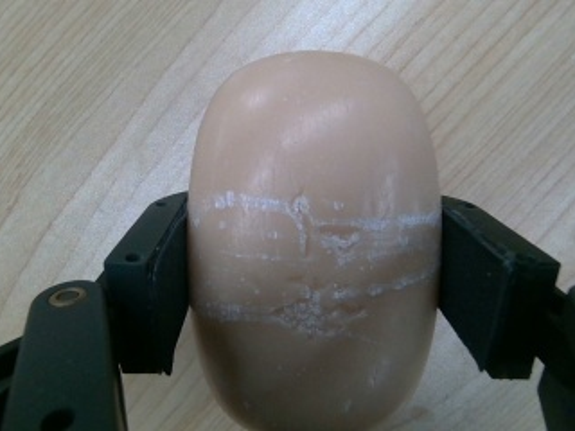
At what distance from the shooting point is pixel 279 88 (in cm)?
7.7

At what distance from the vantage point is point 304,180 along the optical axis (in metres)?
0.071

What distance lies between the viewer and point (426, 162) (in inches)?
3.15

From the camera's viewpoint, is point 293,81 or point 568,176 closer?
point 293,81

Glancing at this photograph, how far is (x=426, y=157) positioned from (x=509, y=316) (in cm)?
3.3

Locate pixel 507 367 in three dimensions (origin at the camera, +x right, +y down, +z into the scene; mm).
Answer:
(40, 28, 73)

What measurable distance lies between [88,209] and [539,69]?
0.145 metres

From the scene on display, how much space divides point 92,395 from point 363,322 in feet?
0.151

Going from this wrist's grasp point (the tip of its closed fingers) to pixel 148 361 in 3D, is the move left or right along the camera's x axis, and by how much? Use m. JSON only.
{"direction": "left", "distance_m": 0.030}

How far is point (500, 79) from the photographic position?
11.9 centimetres

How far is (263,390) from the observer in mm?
75

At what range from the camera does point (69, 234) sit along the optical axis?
12.1cm

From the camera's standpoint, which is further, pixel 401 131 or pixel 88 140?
pixel 88 140

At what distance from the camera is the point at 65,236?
0.398 ft

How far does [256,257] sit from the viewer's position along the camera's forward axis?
0.235ft

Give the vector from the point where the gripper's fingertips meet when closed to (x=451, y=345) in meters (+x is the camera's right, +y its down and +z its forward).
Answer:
(0.047, 0.033, 0.010)

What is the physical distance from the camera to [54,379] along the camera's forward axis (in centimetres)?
4.9

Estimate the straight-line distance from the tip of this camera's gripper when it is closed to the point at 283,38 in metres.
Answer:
0.062

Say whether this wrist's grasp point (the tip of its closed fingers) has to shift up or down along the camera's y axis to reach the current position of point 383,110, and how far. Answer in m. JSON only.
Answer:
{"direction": "up", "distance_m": 0.028}

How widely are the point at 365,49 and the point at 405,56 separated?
0.040 feet

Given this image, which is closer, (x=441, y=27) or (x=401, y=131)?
(x=401, y=131)

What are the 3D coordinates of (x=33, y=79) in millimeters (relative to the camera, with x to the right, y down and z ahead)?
(-80, -43, 118)

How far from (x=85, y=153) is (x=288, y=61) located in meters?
0.075

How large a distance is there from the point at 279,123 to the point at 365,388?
5.4 centimetres

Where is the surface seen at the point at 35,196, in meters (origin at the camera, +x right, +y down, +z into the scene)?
(-0.081, -0.006, 0.120)
